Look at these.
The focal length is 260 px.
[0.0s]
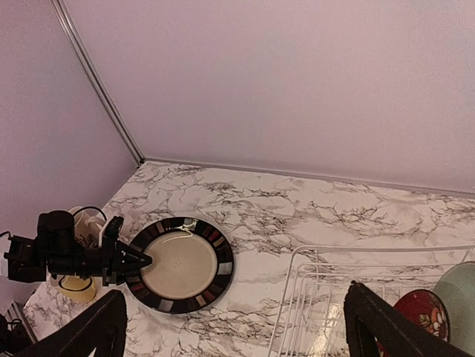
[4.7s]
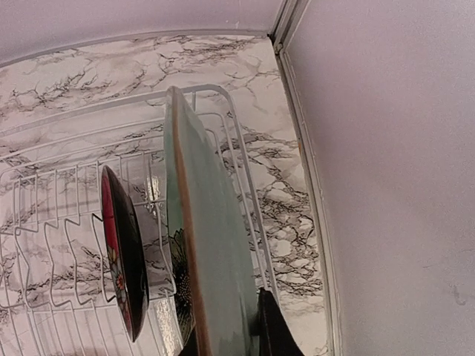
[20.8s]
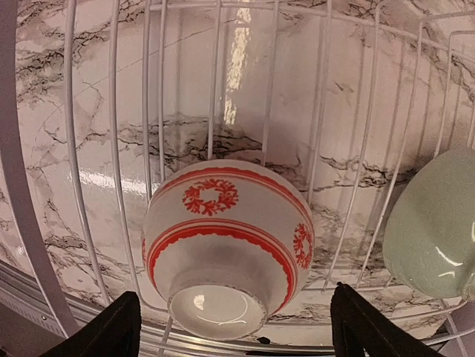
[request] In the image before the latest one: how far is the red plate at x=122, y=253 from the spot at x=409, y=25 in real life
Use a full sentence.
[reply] distance from the spot at x=409, y=25 to the red plate at x=122, y=253 is roughly 30.6 centimetres
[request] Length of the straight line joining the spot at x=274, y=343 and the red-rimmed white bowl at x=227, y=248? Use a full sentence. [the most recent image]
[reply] In the real scene, the spot at x=274, y=343 and the red-rimmed white bowl at x=227, y=248 are separated by 20.9 centimetres, point to point.
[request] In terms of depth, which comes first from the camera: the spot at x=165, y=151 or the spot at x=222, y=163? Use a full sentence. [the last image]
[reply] For the spot at x=165, y=151 versus the spot at x=222, y=163, closer to the camera is the spot at x=222, y=163.
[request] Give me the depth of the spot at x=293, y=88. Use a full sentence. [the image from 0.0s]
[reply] The distance from the camera to the spot at x=293, y=88 comes out to 49.4 centimetres.
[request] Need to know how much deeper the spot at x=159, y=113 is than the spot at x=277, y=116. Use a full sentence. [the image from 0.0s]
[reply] How much farther the spot at x=159, y=113 is than the spot at x=277, y=116 from the camera: 19.6 centimetres.
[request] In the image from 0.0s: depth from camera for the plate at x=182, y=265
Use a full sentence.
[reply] The plate at x=182, y=265 lies at roughly 50.9 centimetres from the camera.
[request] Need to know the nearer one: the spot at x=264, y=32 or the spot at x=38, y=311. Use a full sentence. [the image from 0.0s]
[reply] Out of the spot at x=264, y=32 and the spot at x=38, y=311, closest to the camera is the spot at x=264, y=32.
